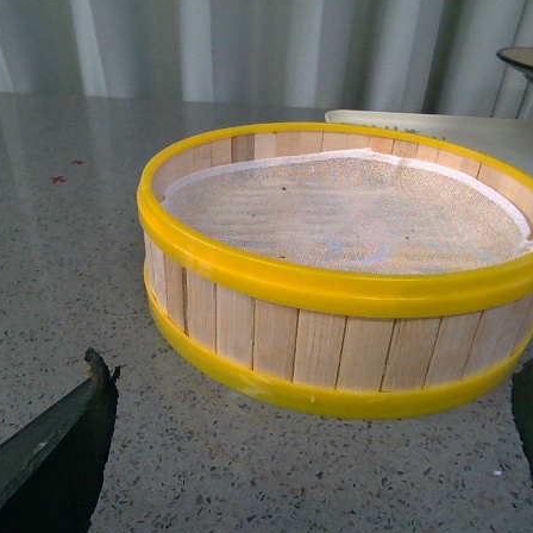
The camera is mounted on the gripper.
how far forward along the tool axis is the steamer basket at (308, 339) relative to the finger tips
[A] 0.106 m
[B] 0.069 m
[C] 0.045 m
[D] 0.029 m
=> B
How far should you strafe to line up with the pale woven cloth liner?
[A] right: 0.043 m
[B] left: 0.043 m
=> A
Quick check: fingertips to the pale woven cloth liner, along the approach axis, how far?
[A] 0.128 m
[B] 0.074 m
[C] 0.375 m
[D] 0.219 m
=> D
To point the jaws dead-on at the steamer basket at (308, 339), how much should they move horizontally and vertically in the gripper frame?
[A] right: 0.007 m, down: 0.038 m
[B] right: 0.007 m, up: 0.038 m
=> A
